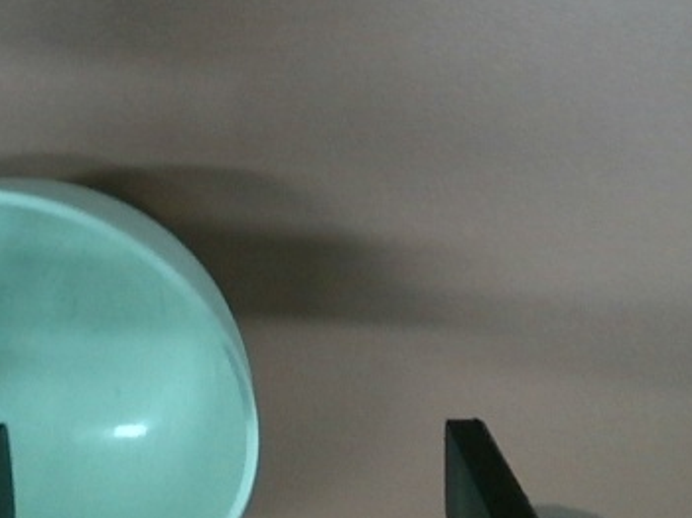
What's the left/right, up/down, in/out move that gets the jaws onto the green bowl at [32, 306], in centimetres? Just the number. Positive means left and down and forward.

[6.9, -0.1, 8.6]

